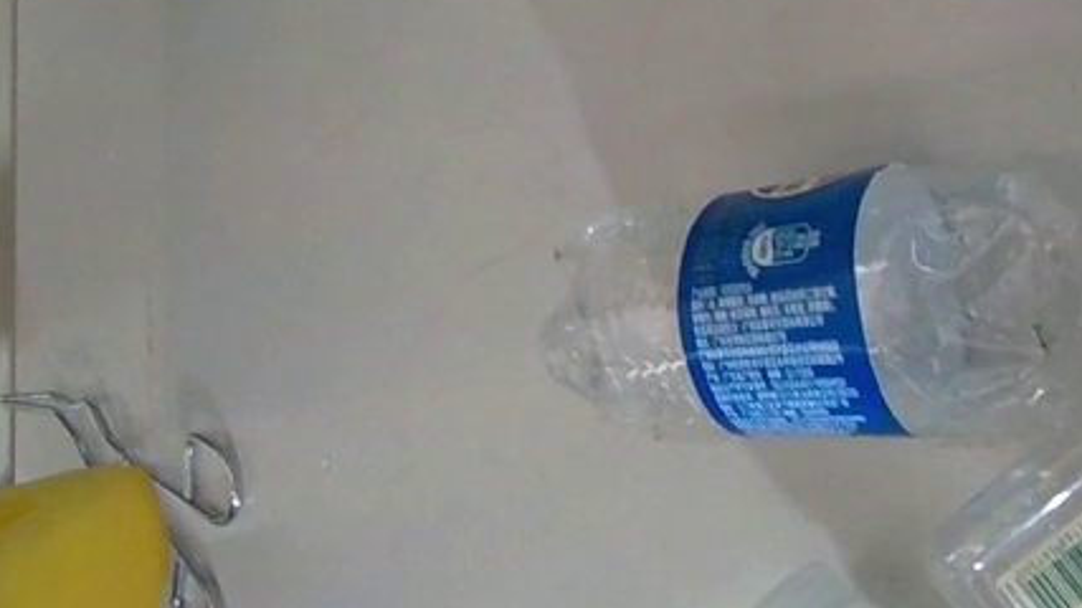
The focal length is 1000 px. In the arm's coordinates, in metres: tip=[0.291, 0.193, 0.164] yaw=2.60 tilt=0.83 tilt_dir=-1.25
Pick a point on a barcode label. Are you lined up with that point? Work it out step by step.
Barcode label: at (1075, 568)
Going straight down, the gripper lands at: (1037, 375)
Offset right in the image ≈ 0.011 m
Offset up in the image ≈ -0.027 m
Image right, in the arm's axes = (cos(yaw), sin(yaw)) = (cos(2.60), sin(2.60)) = (-0.857, 0.516)
Image up, in the arm's axes = (-sin(yaw), cos(yaw)) = (-0.516, -0.857)
Move = offset right * image right + offset up * image up = 0.011 * (-0.857, 0.516) + (-0.027) * (-0.516, -0.857) = (0.005, 0.029) m
New position = tip + move = (0.291, 0.193) + (0.005, 0.029) = (0.296, 0.222) m
Distance to move = sqrt(0.005^2 + 0.029^2) = 0.029 m
Lined up (within 0.02 m)? 0.029 >= 0.02, so no
